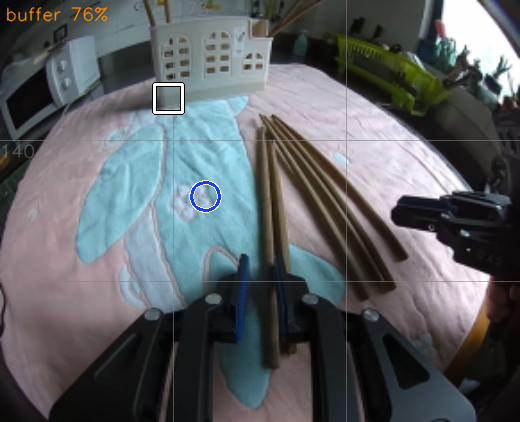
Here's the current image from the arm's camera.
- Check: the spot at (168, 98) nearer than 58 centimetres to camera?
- Yes
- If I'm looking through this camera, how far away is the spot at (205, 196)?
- 16.8 centimetres
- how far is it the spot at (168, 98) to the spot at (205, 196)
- 21.0 centimetres
